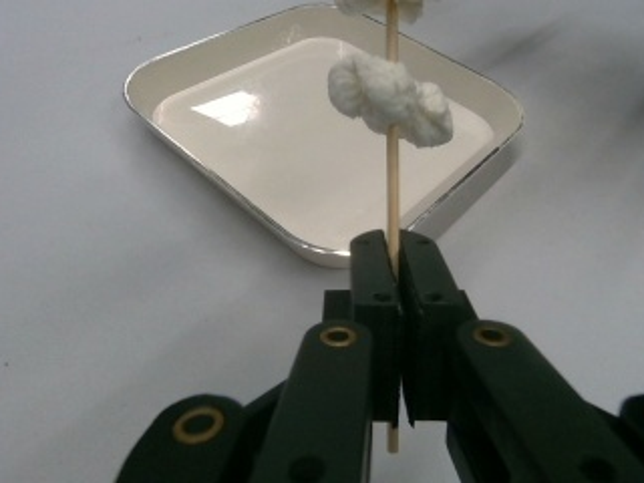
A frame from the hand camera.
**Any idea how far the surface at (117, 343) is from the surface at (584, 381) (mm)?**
157

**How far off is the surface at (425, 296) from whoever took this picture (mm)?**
76

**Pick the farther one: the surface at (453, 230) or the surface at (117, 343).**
surface at (453, 230)

